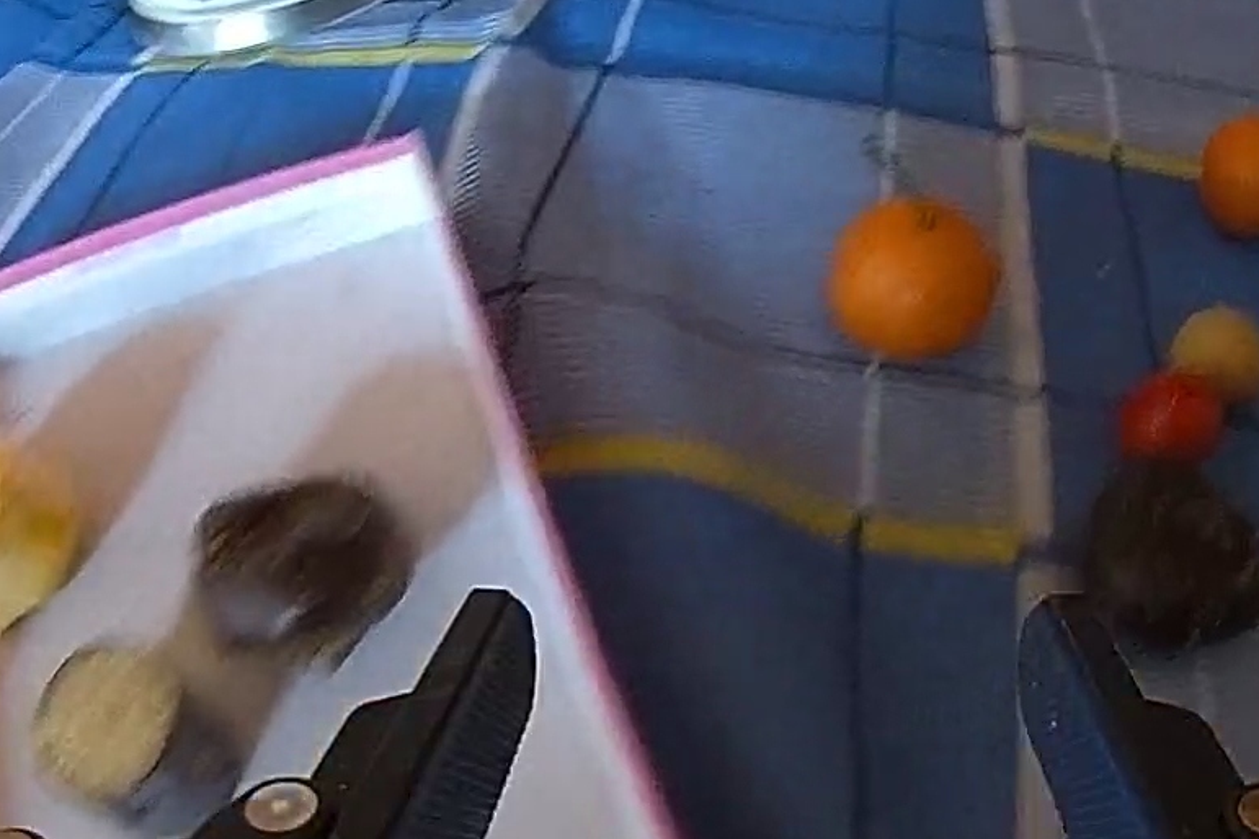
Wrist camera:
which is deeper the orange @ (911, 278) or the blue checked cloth the blue checked cloth
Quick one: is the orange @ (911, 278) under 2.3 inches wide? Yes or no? yes
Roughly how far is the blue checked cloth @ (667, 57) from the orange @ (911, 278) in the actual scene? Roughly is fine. 6 inches
